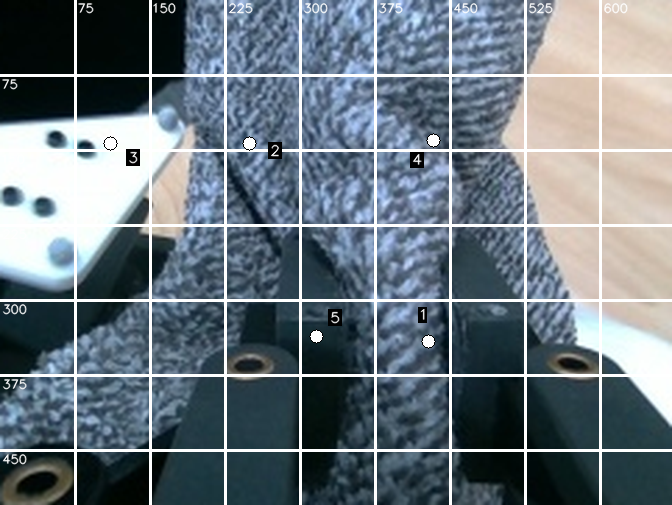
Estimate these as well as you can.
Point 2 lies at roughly 10.2 cm from the camera.
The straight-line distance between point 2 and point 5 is 4.0 cm.
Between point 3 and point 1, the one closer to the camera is point 1.
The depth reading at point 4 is 8.9 cm.
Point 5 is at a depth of 7.8 cm.
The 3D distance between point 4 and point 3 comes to 9.3 cm.
